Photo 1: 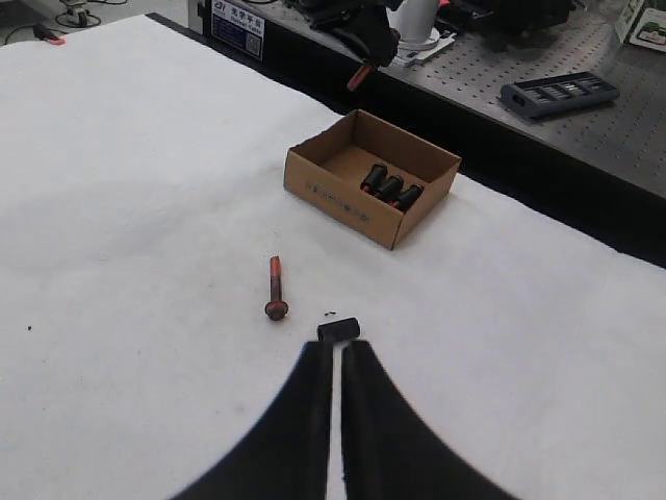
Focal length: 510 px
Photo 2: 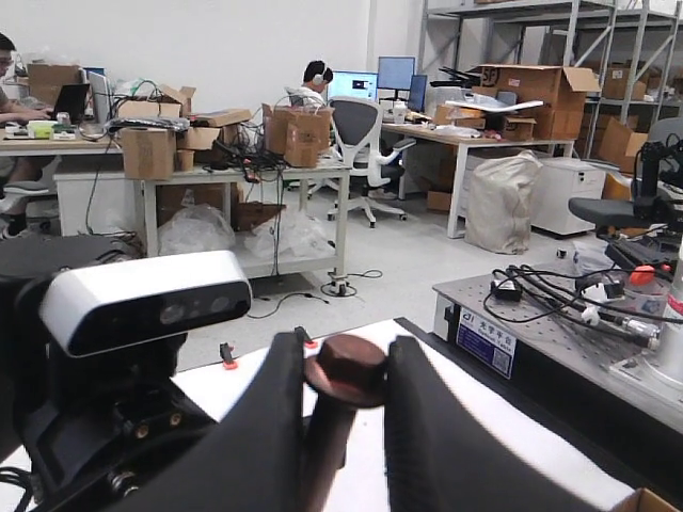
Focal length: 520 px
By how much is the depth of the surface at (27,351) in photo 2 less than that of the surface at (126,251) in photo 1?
0.287 metres

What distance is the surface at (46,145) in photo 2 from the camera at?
2.617 metres

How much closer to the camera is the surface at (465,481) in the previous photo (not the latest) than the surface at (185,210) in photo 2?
2.797 metres

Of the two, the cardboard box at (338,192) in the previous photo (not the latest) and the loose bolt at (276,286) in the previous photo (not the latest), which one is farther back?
The cardboard box

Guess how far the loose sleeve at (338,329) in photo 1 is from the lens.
0.446 metres

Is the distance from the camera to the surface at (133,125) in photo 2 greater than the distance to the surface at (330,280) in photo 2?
No

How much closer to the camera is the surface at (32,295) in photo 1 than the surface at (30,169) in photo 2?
2.444 metres

